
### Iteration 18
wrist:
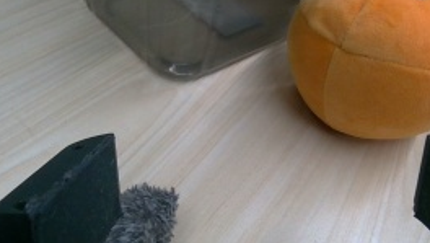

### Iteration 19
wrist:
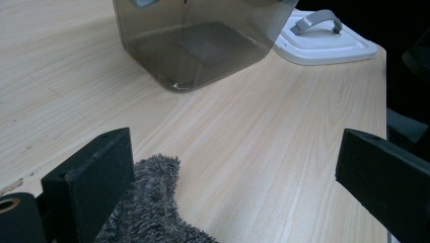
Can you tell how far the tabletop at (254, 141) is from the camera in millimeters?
228 mm
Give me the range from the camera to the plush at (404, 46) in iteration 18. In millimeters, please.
167 mm
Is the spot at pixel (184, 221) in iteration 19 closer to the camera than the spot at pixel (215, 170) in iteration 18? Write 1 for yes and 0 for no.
1
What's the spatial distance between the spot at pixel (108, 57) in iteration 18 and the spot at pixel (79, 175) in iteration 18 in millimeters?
193 mm
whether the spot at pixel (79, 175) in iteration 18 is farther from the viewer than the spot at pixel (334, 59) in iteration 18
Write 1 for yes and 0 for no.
0
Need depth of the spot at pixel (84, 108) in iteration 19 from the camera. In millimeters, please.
210 mm
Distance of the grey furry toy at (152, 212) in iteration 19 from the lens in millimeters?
122 mm
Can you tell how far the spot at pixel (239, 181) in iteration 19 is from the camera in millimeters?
193 mm
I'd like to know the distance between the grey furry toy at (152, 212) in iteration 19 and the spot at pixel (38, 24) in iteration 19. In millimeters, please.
305 mm
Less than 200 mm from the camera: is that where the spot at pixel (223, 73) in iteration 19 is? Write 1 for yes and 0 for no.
0
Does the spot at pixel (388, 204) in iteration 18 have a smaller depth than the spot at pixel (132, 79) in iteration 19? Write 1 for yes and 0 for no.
1
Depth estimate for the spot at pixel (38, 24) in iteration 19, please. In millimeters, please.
280 mm
